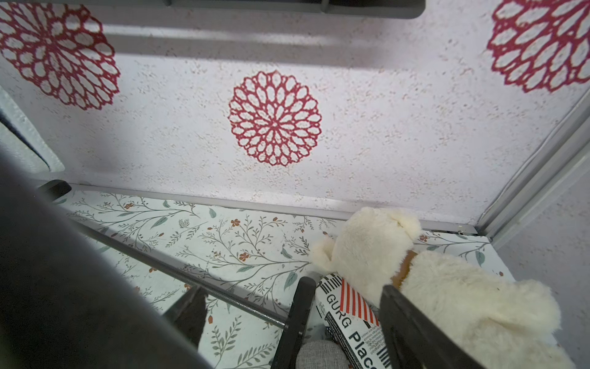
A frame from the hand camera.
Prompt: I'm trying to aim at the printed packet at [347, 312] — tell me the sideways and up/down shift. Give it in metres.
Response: Right by 0.071m, then down by 0.177m.

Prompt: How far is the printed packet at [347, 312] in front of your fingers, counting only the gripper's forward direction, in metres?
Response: About 0.108m.

